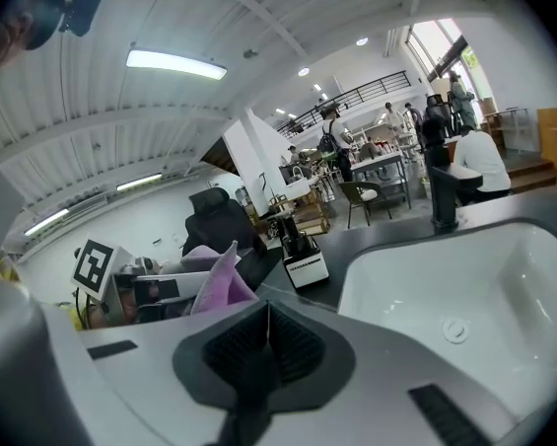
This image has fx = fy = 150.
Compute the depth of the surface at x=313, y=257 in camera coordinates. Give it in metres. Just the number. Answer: 0.235
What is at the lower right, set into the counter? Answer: It is a sink with a drain.
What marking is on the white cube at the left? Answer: It has a black and white square marker pattern.
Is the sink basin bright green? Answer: No, the sink basin is white.
